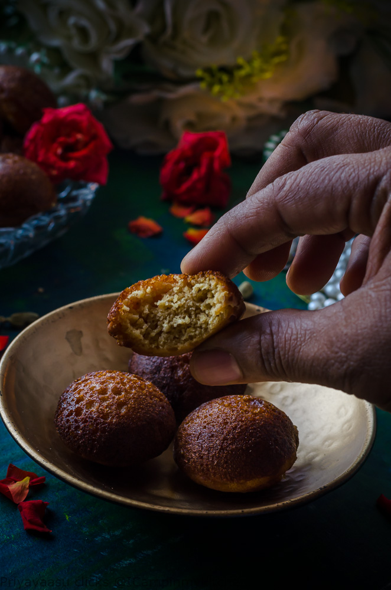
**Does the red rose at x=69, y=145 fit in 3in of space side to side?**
yes

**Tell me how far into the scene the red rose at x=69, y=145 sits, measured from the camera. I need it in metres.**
0.409m

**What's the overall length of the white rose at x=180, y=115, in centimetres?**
10.9cm

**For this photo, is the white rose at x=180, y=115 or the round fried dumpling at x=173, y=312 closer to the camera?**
the round fried dumpling

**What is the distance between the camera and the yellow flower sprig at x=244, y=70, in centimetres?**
47.7cm

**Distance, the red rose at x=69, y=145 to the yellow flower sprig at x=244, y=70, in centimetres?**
12.6cm

